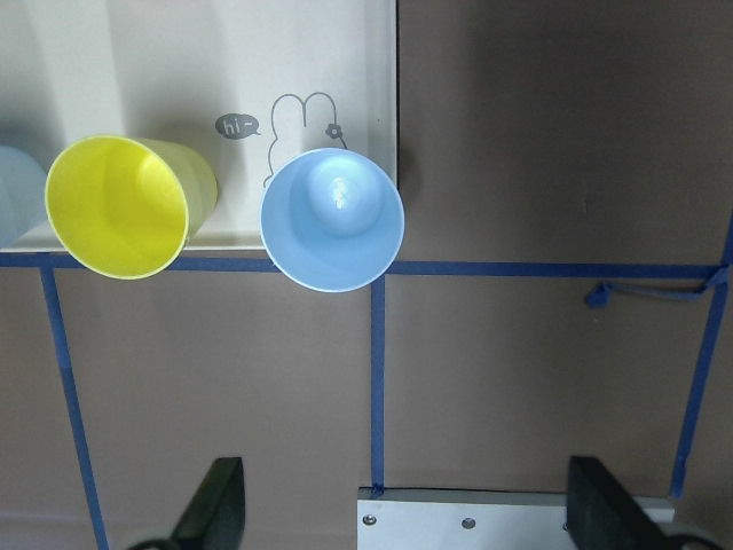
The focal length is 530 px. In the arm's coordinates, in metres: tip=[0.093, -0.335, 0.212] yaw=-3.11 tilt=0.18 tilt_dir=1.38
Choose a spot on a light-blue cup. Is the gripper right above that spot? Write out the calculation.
Light-blue cup: at (21, 174)
Where the gripper would land: (400, 268)
Gap right in the picture ~ -0.234 m
Gap up in the picture ~ 0.074 m
Picture right, in the arm's axes = (cos(yaw), sin(yaw)) = (cos(-3.11), sin(-3.11)) = (-1.000, -0.032)
Picture up, in the arm's axes = (-sin(yaw), cos(yaw)) = (0.032, -1.000)
Move = gap right * picture right + gap up * picture up = -0.234 * (-1.000, -0.032) + 0.074 * (0.032, -1.000) = (0.236, -0.067) m
Goal = tip + move = (0.093, -0.335) + (0.236, -0.067) = (0.329, -0.402) m
Length of the move = sqrt(0.236**2 + (-0.067)**2) = 0.245 m
Lined up (within 0.02 m)? 0.245 >= 0.02, so no
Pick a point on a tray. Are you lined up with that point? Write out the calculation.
Tray: at (255, 83)
Where the gripper would land: (400, 268)
Gap right in the picture ~ -0.090 m
Gap up in the picture ~ 0.125 m
Picture right, in the arm's axes = (cos(yaw), sin(yaw)) = (cos(-3.11), sin(-3.11)) = (-1.000, -0.032)
Picture up, in the arm's axes = (-sin(yaw), cos(yaw)) = (0.032, -1.000)
Move = gap right * picture right + gap up * picture up = -0.090 * (-1.000, -0.032) + 0.125 * (0.032, -1.000) = (0.094, -0.122) m
Goal = tip + move = (0.093, -0.335) + (0.094, -0.122) = (0.187, -0.457) m
Length of the move = sqrt(0.094**2 + (-0.122)**2) = 0.154 m
Lined up (within 0.02 m)? 0.154 >= 0.02, so no
